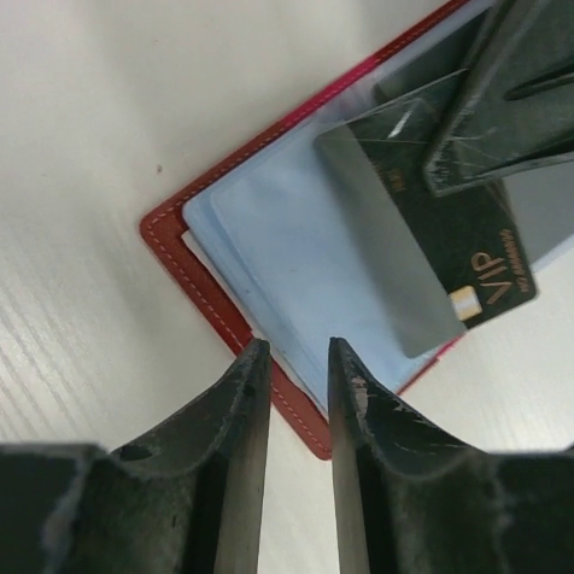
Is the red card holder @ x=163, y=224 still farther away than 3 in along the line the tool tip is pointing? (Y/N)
N
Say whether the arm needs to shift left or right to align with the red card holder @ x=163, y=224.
Left
